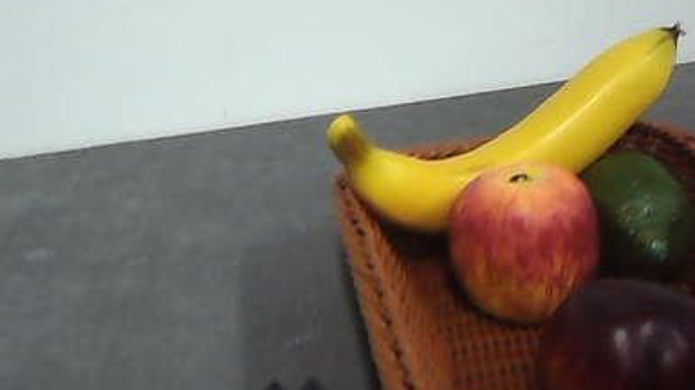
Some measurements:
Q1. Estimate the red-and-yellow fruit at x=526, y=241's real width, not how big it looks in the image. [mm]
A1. 66 millimetres

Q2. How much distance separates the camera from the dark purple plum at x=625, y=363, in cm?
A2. 28.5 centimetres

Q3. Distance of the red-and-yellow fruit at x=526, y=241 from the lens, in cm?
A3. 36.0 centimetres

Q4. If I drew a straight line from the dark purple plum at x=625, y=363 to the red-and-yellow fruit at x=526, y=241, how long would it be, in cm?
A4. 8.6 centimetres

